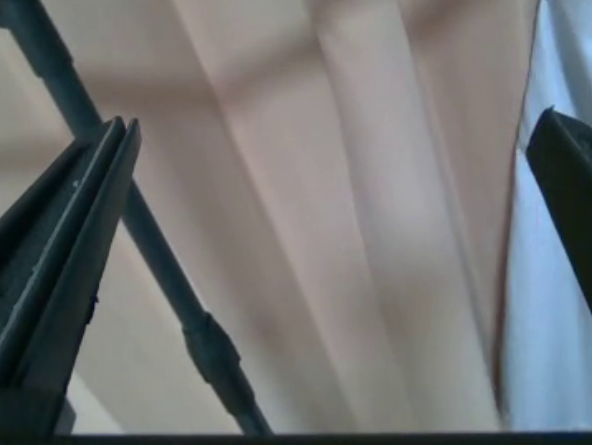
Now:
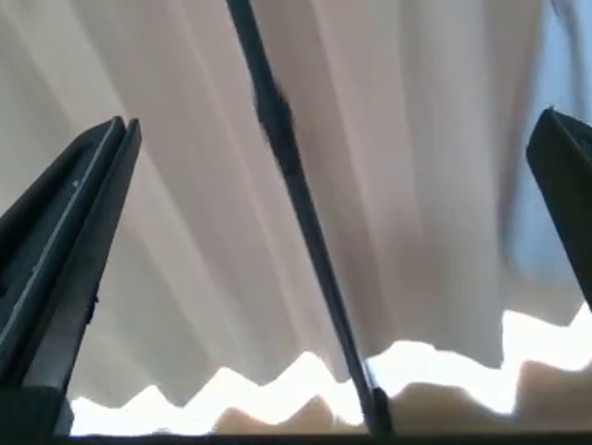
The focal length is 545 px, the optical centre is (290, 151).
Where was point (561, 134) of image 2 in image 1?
on the gripper
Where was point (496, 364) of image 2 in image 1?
out of view
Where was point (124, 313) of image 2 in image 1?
out of view
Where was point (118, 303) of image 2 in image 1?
out of view
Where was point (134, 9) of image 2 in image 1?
hidden
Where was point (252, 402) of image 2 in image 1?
out of view
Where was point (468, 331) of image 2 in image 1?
out of view
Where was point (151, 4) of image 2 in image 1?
hidden
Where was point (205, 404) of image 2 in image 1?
out of view
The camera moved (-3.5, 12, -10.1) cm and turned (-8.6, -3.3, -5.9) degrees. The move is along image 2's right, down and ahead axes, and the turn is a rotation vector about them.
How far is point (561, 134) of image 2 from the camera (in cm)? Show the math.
Same point in image 1: it moves with the camera, so can't triangulate
Depth: about 15.2 cm
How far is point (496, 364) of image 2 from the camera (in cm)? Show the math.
Same point in image 1: out of view, so can't triangulate
Depth: about 106.8 cm
